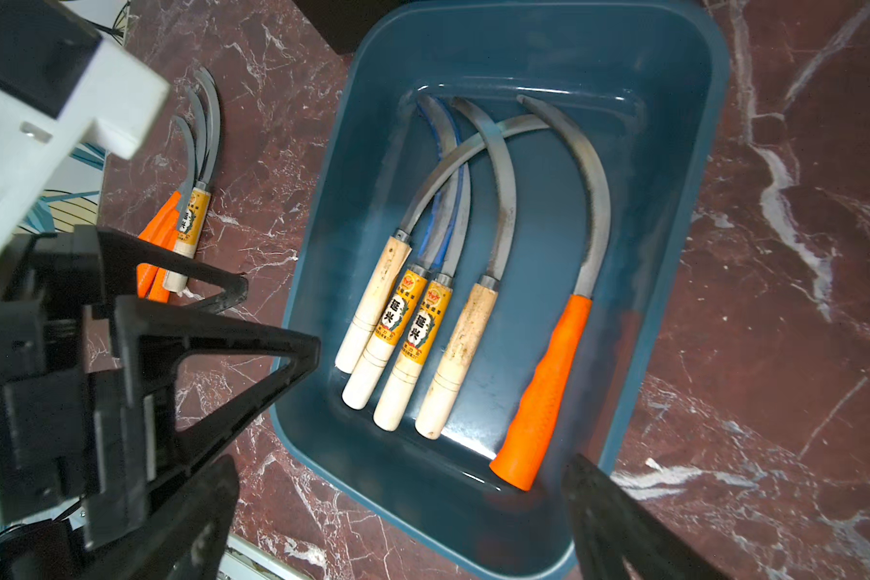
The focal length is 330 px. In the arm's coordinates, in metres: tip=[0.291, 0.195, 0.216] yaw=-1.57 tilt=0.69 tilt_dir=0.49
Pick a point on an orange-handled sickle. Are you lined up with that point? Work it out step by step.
Orange-handled sickle: at (517, 464)
Spot straight below the gripper: (483, 382)
Gap right in the picture: about 0.026 m
Gap up in the picture: about -0.053 m
Picture right, in the arm's axes = (cos(yaw), sin(yaw)) = (cos(-1.57), sin(-1.57)) = (0.001, -1.000)
Picture up, in the arm's axes = (-sin(yaw), cos(yaw)) = (1.000, 0.001)
Move = gap right * picture right + gap up * picture up = 0.026 * (0.001, -1.000) + (-0.053) * (1.000, 0.001) = (-0.053, -0.026) m
Goal = tip + move = (0.291, 0.195) + (-0.053, -0.026) = (0.238, 0.169) m
Distance to move = sqrt((-0.053)^2 + (-0.026)^2) = 0.059 m
Lined up (within 0.02 m)? 0.059 >= 0.02, so no
